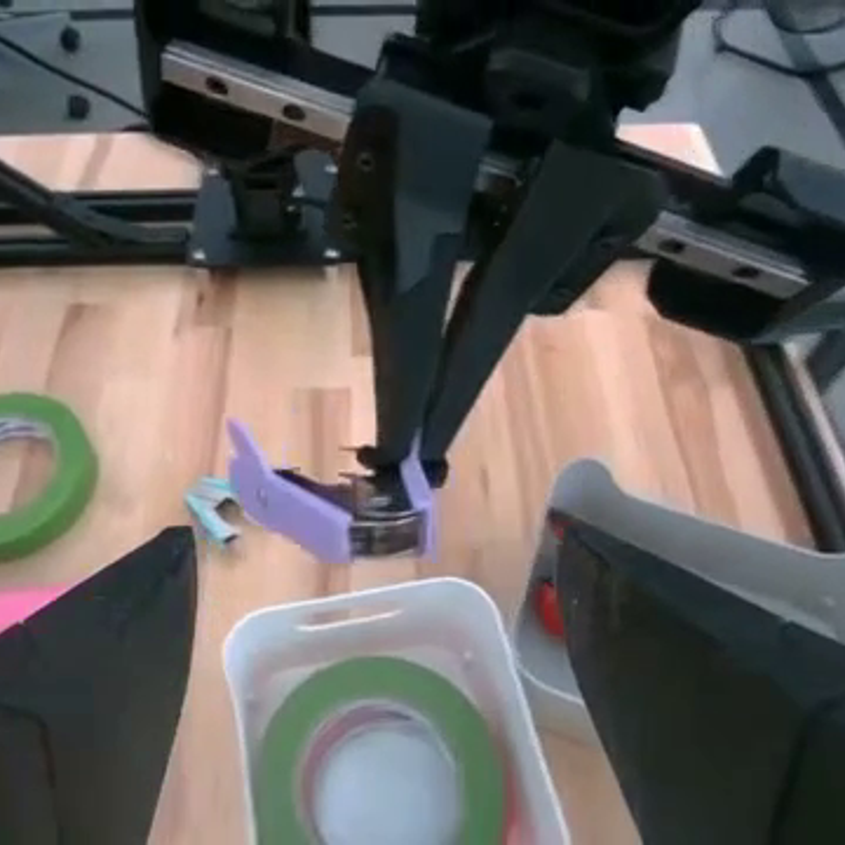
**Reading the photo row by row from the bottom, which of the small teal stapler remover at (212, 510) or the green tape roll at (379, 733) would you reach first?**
The green tape roll.

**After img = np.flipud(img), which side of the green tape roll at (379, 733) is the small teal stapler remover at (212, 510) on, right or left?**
Left.

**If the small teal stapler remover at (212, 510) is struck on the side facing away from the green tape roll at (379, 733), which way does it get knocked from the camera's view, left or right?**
Right.

